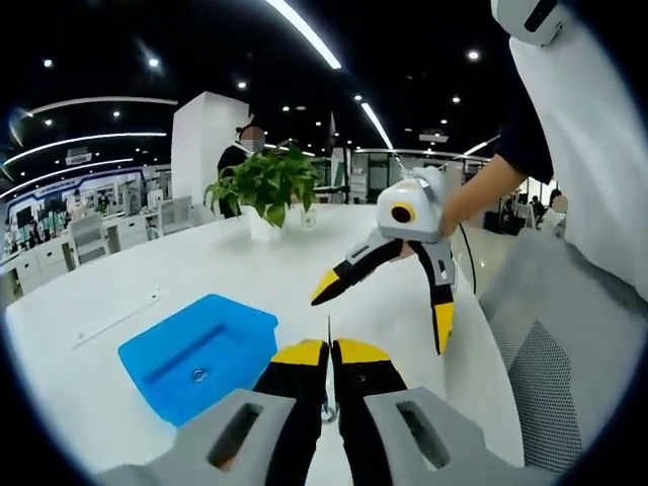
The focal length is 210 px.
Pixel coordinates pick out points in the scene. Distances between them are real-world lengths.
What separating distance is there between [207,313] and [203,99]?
359.6cm

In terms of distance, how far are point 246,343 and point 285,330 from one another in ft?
0.19

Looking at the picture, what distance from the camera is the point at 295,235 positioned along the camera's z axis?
0.80m

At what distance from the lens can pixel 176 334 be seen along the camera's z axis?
20.0cm

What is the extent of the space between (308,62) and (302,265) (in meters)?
3.27

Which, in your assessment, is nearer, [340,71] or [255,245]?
[255,245]

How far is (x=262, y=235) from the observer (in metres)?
0.72

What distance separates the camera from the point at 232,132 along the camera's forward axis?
9.901 feet

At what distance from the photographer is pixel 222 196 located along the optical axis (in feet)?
1.95

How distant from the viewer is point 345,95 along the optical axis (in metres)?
3.40

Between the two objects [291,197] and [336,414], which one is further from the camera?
[291,197]

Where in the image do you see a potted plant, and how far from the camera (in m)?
(265, 186), 0.618 m

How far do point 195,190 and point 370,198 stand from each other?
4.45 meters

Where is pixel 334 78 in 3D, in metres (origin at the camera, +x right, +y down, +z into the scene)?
(0.108, -2.754, 2.788)

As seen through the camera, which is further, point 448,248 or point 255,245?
point 255,245

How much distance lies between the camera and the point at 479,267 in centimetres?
265.6

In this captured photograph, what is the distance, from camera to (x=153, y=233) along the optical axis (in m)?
1.97

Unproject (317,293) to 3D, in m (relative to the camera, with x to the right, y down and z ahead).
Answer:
(-0.013, 0.060, 0.256)
